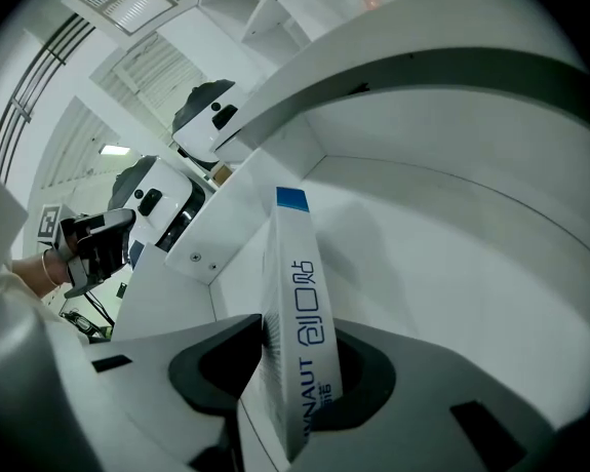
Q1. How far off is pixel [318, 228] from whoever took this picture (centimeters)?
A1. 16.9 centimeters

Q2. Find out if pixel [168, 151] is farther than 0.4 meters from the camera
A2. yes

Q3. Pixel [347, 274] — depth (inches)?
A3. 4.9 inches

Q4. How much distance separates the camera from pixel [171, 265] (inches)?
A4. 6.9 inches

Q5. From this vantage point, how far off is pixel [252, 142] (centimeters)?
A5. 18.9 centimeters

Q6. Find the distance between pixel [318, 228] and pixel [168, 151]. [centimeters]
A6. 159.2 centimeters

